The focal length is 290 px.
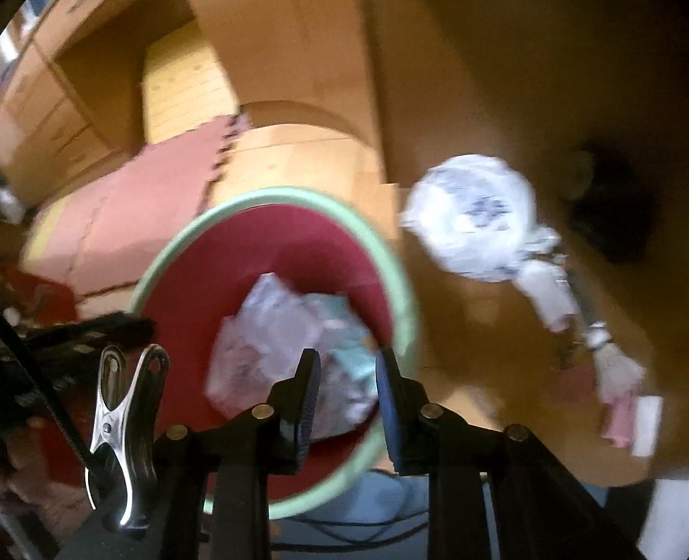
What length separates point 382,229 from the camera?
0.481 metres

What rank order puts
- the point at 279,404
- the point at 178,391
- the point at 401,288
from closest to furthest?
the point at 279,404 → the point at 401,288 → the point at 178,391

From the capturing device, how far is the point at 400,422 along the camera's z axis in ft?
0.265

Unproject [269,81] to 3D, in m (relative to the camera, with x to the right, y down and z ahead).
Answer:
(-0.172, -0.444, 0.516)

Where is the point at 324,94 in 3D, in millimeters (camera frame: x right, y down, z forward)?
(-41, -361, 474)

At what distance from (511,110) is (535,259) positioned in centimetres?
16.5

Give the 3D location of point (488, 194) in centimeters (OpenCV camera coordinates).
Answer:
(16.4, -9.8, 28.7)

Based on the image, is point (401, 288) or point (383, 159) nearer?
point (401, 288)

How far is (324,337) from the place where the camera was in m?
0.253

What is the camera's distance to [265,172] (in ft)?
1.988

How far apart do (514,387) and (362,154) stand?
20.38 inches

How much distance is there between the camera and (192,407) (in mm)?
232

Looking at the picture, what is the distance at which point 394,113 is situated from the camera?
26.8 centimetres

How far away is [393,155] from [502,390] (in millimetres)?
293

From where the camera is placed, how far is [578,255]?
27.7 centimetres

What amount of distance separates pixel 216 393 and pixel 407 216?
27.9cm

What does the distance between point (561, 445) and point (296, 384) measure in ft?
0.972

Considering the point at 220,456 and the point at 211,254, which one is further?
the point at 211,254

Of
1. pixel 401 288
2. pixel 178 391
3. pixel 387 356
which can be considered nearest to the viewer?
pixel 387 356

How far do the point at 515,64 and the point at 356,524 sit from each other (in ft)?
1.843

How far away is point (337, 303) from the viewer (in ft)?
0.861

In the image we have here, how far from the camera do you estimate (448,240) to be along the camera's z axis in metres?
0.289

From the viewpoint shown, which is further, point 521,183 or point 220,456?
point 521,183
